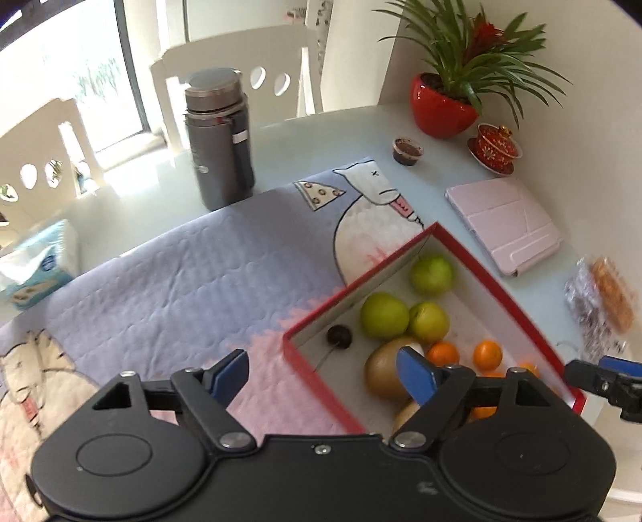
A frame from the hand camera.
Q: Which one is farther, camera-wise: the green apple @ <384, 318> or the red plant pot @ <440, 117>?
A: The red plant pot
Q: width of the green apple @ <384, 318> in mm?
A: 49 mm
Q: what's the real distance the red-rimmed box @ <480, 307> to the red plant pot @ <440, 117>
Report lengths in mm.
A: 399 mm
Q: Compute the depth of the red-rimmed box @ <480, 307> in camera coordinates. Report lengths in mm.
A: 325 mm
